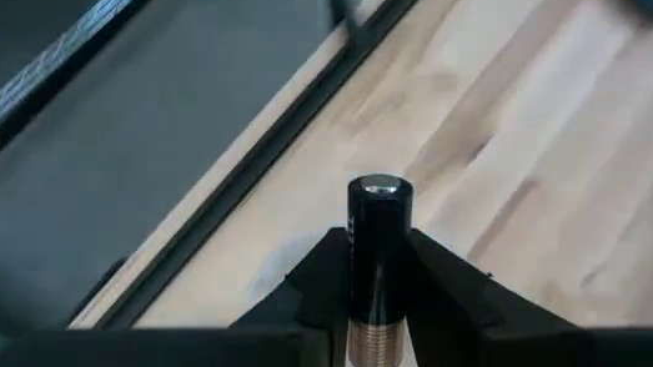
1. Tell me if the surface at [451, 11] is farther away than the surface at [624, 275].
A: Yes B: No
A
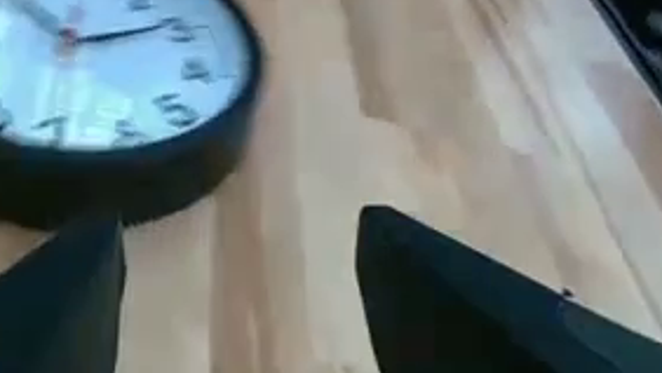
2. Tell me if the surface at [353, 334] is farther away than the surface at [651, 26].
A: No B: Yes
A
